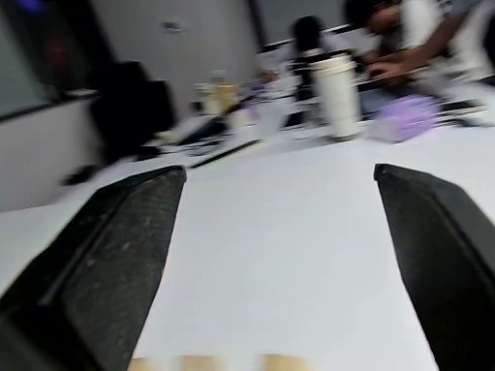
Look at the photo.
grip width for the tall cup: 8 cm
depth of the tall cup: 61 cm
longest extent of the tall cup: 18 cm
